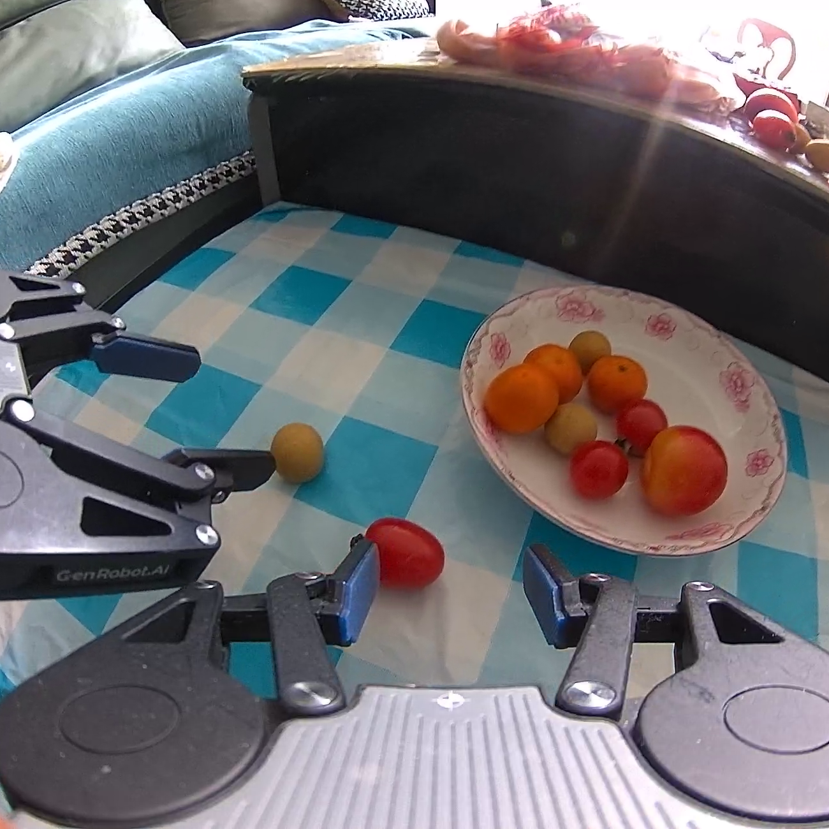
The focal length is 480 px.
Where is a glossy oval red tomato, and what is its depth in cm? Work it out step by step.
Pixel: (405, 552)
Edge pixels: (395, 517), (419, 590)
Size in the image = √((419 − 395)² + (590 − 517)²) = 77 px
Actual size ≈ 3.1 cm
Depth = focal length × actual size ÷ size in the image = 480 × 3.1 ÷ 77 = 19.3 cm
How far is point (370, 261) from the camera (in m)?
0.333
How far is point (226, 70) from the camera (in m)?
0.320
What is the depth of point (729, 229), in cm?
24.2
